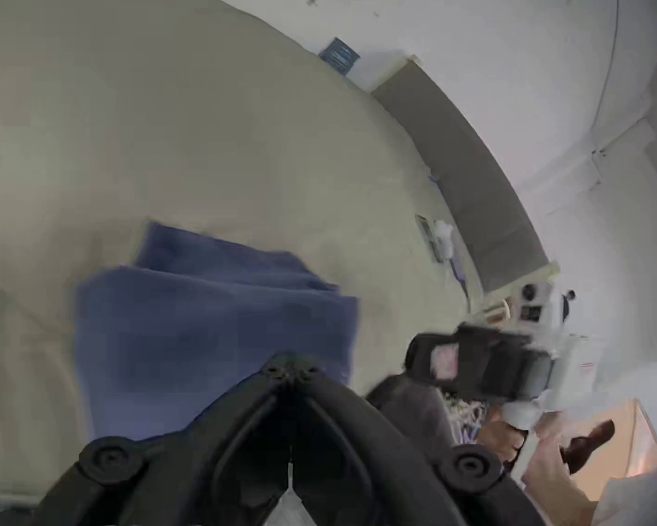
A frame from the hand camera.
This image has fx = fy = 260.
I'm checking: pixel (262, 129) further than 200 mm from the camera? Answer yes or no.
Yes.
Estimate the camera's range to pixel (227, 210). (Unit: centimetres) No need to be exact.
~24 cm.
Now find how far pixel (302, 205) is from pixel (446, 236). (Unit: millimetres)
~612 mm.
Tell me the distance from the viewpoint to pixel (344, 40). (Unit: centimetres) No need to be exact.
~92 cm.
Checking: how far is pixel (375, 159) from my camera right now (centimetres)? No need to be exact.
~64 cm.
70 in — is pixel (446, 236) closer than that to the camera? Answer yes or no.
Yes.
